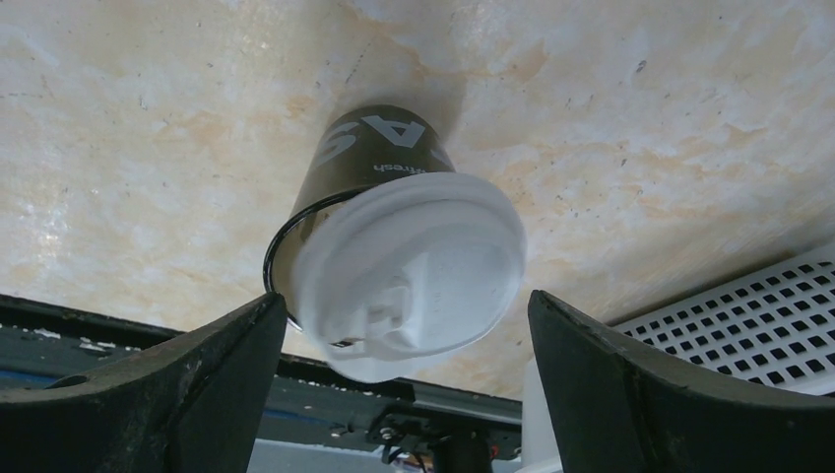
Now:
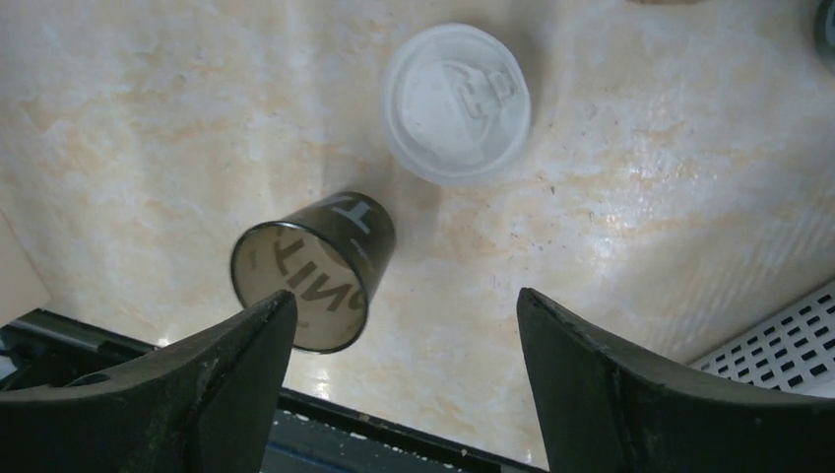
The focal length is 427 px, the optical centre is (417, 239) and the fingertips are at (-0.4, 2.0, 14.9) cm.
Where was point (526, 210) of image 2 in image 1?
[586, 176]
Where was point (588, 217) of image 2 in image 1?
[635, 194]
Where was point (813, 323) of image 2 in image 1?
[752, 308]
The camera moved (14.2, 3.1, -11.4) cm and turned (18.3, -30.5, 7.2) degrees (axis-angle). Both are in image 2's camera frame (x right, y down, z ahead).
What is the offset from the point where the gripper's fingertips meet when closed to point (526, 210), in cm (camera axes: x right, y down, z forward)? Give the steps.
In image 1: (586, 176)
Lens distortion: small
With the camera's turn undone = (586, 176) rotated by (-18.3, 30.5, -7.2) degrees = (956, 269)
Disparity in x = 956 - 526 = 430 px
Pixels from centre = 956 - 417 = 539 px
Depth = (focal length * move right - pixels from centre * move ahead) / disparity = (427 * 14.2 - 539 * (-11.4)) / 430 = (6063.4 - (-6144.6)) / 430 = 12208 / 430 = 28.4 cm
Right of the camera = (x - centre x) * depth / focal length = (526 - 417) * 28.4 / 427 = 7.2 cm
Down from the camera = (y - centre y) * depth / focal length = (210 - 239) * 28.4 / 427 = -1.9 cm
Offset = (right, down, depth) - fingertips = (7.2, -1.9, 28.4) - (-0.4, 2.0, 14.9) = (7.6, -3.9, 13.5) cm
Is that point where the fingertips would close? no
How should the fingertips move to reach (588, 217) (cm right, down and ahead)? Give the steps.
In image 1: (635, 194)
Lens distortion: small
With the camera's turn undone = (635, 194) rotated by (-18.3, 30.5, -7.2) degrees = (1088, 285)
Disparity in x = 1088 - 588 = 500 px
Pixels from centre = 1088 - 417 = 671 px
Depth = (focal length * move right - pixels from centre * move ahead) / disparity = (427 * 14.2 - 671 * (-11.4)) / 500 = (6063.4 - (-7649.4)) / 500 = 13712.8 / 500 = 27.4 cm
Right of the camera = (x - centre x) * depth / focal length = (588 - 417) * 27.4 / 427 = 11.0 cm
Down from the camera = (y - centre y) * depth / focal length = (217 - 239) * 27.4 / 427 = -1.4 cm
Offset = (right, down, depth) - fingertips = (11.0, -1.4, 27.4) - (-0.4, 2.0, 14.9) = (11.4, -3.4, 12.5) cm
Is that point where the fingertips would close? no
